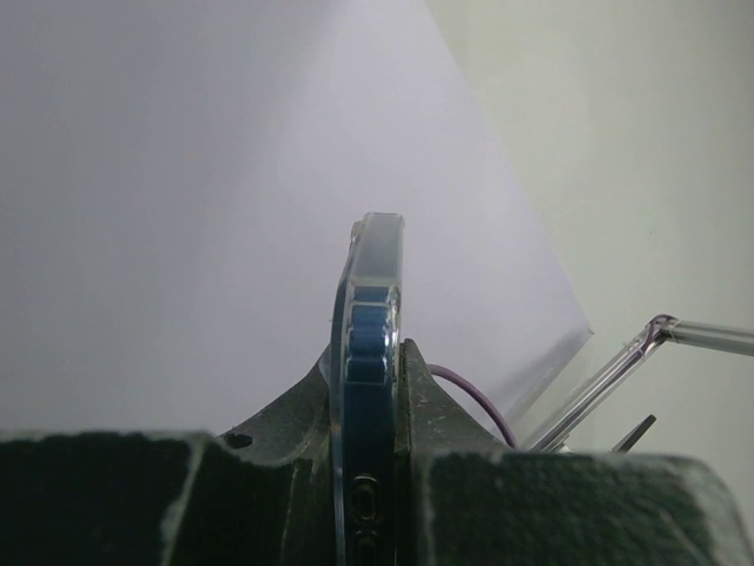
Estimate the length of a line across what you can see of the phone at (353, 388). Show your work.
Real span ~ 1.1 cm
Endpoints: (328, 388), (394, 390)
Apparent span = sqrt((394 - 328)**2 + (390 - 388)**2) = 66 px
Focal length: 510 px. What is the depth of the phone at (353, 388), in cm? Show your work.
Distance from the camera = focal length * real span / apparent span = 510 * 1.1 / 66 = 8.5 cm
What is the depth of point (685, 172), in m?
1.142
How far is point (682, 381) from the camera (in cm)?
118.2
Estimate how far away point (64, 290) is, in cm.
64.1
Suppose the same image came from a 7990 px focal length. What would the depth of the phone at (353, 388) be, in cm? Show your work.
Distance from the camera = focal length * real span / apparent span = 7990 * 1.1 / 66 = 133.2 cm
